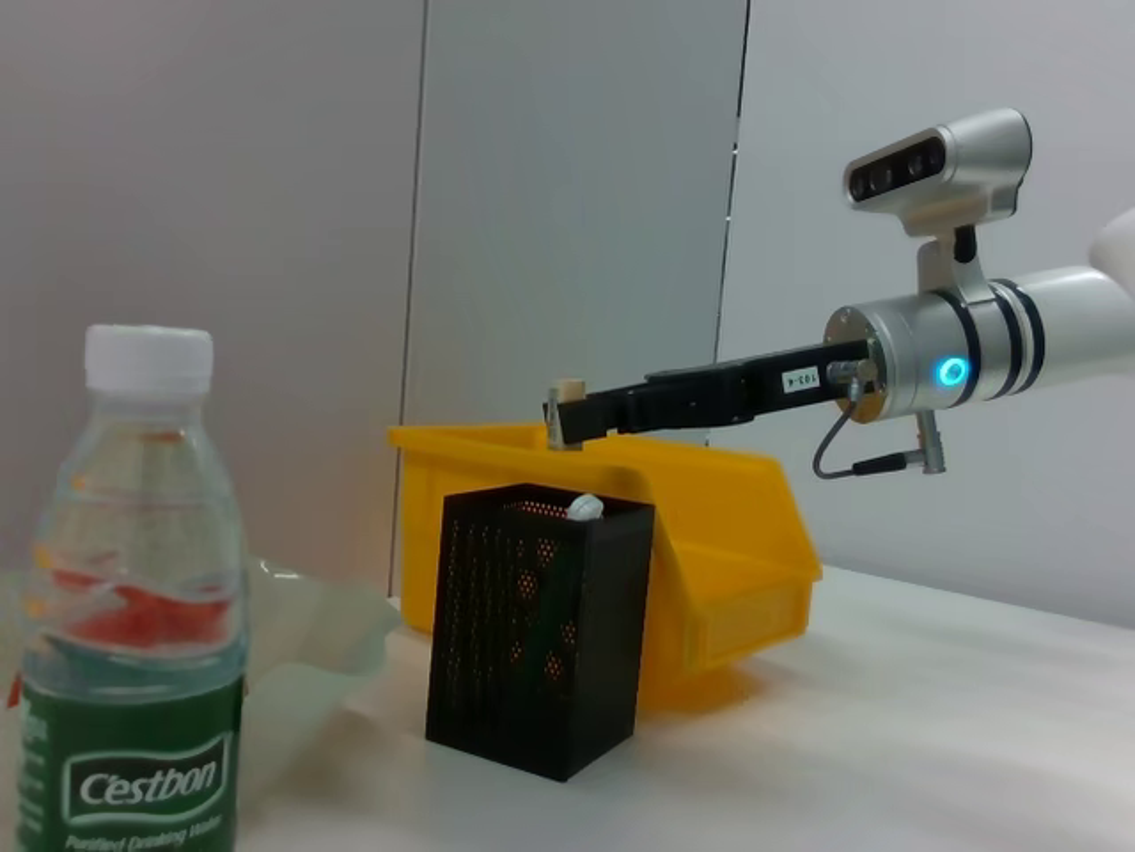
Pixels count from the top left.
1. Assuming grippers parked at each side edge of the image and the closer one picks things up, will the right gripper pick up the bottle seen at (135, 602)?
No.
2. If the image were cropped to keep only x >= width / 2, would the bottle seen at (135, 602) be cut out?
Yes.
